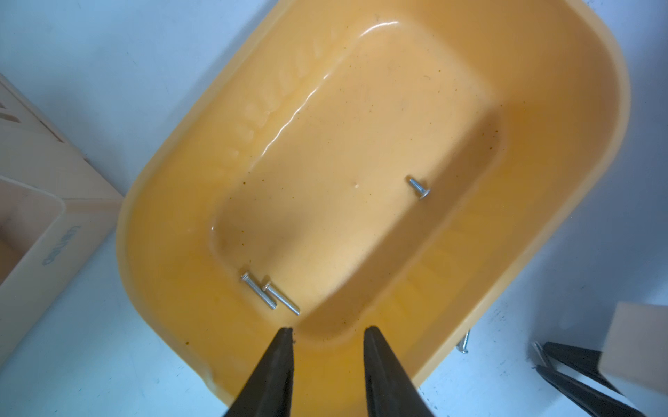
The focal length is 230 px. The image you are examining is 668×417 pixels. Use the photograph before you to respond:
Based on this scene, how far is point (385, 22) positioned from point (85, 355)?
13.16 inches

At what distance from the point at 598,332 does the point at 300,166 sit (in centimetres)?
25.2

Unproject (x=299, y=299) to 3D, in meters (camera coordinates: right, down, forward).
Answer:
(-0.024, 0.066, 0.177)

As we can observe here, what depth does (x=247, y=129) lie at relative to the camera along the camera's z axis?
15.1 centimetres

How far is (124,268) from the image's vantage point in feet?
0.375

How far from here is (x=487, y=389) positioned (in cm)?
17.7

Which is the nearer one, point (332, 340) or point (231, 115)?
point (231, 115)

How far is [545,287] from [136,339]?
316mm

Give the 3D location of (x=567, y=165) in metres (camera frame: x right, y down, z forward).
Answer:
(0.126, -0.020, 0.124)

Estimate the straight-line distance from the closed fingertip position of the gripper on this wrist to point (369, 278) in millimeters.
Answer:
86

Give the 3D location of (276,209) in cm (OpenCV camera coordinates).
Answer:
(-4.1, 0.2, 17.6)

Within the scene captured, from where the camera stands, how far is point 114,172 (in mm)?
184

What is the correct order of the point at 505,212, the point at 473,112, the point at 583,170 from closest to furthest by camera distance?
1. the point at 583,170
2. the point at 505,212
3. the point at 473,112

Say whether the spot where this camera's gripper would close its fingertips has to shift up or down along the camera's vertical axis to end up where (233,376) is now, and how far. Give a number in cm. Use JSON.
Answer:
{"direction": "down", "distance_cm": 3.2}

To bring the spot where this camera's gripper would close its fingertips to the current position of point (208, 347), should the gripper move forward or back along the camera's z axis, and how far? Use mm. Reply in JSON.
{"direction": "forward", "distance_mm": 26}

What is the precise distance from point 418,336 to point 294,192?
11.7 centimetres

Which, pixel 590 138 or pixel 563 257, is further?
pixel 563 257

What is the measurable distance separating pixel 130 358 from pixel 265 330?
0.117 meters

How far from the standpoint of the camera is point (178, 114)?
0.602 ft

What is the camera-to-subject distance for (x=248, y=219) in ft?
0.579

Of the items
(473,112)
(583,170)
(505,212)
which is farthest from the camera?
(473,112)

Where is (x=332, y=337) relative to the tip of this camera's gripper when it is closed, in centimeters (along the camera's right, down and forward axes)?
(0.1, 4.3, 8.1)

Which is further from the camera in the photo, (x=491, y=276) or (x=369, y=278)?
(x=369, y=278)

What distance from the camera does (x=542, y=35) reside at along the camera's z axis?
0.432 ft

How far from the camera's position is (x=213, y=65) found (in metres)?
0.183

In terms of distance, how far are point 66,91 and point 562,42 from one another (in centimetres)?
34.3

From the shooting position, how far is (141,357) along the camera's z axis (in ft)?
0.600
